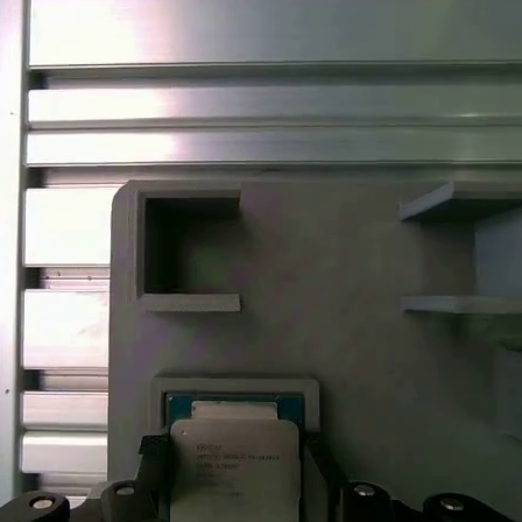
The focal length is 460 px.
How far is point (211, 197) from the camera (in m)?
0.137
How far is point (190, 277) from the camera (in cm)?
17.3
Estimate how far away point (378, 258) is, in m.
0.170
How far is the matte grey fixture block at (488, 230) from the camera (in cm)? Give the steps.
Physical size ≈ 3.7 cm
Edge pixels: (487, 312), (489, 183)
Apparent size = √((489 − 487)² + (312 − 183)²) = 129 px
Depth = focal length × physical size ÷ apparent size = 460 × 3.7 ÷ 129 = 13.2 cm
